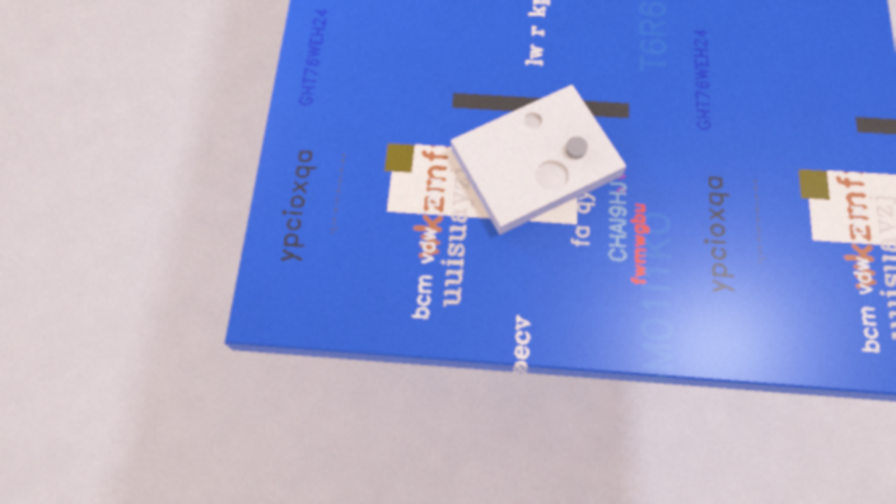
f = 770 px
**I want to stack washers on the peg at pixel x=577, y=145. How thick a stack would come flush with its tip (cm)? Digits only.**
0.8

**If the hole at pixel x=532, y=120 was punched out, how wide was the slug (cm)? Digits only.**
1.8

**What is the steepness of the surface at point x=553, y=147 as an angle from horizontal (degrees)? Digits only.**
0

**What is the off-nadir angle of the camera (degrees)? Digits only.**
21

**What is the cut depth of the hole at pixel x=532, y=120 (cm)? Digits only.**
0.6

